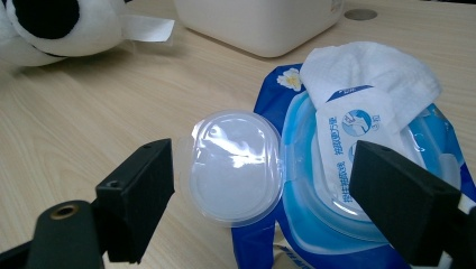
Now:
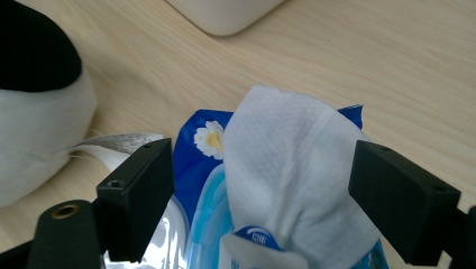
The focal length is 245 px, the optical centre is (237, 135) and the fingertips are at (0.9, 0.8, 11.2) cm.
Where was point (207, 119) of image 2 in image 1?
[284, 70]
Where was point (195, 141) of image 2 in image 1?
[278, 81]
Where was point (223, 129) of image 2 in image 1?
[299, 70]
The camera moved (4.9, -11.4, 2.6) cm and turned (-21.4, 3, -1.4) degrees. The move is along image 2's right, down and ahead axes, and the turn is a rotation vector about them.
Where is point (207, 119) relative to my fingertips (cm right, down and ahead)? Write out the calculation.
Same point in image 1: (284, 70)
Lens distortion: small
Corrected for the turn = (284, 70) rotated by (21.4, -3, 1.4) degrees = (282, -42)
Parallax in y = -42 - 119 = -161 px
Pixels from centre = -42 - 135 = -177 px
Depth = (focal length · move down - pixels from centre · move ahead) / parallax = (245 · (-11.4) - (-177) · 2.6) / (-161) = (-2793 - (-460.2)) / (-161) = -2332.8 / (-161) = 14.5 cm
Right of the camera = (x - centre x) · depth / focal length = (207 - 237) · 14.5 / 245 = -1.8 cm
Down from the camera = (y - centre y) · depth / focal length = (119 - 135) · 14.5 / 245 = -0.9 cm
From the fingertips = (right, down, depth) - fingertips = (-1.8, -0.9, 14.5) - (0.9, 0.8, 11.2) = (-2.7, -1.7, 3.3) cm
Would the fingertips close on that exact spot? no
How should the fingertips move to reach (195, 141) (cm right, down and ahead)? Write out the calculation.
Same point in image 1: (278, 81)
Lens distortion: small
Corrected for the turn = (278, 81) rotated by (21.4, -3, 1.4) degrees = (273, -27)
Parallax in y = -27 - 141 = -168 px
Pixels from centre = -27 - 135 = -162 px
Depth = (focal length · move down - pixels from centre · move ahead) / parallax = (245 · (-11.4) - (-162) · 2.6) / (-168) = (-2793 - (-421.2)) / (-168) = -2371.8 / (-168) = 14.1 cm
Right of the camera = (x - centre x) · depth / focal length = (195 - 237) · 14.1 / 245 = -2.4 cm
Down from the camera = (y - centre y) · depth / focal length = (141 - 135) · 14.1 / 245 = 0.3 cm
From the fingertips = (right, down, depth) - fingertips = (-2.4, 0.3, 14.1) - (0.9, 0.8, 11.2) = (-3.3, -0.5, 2.9) cm
Would the fingertips close on that exact spot? no
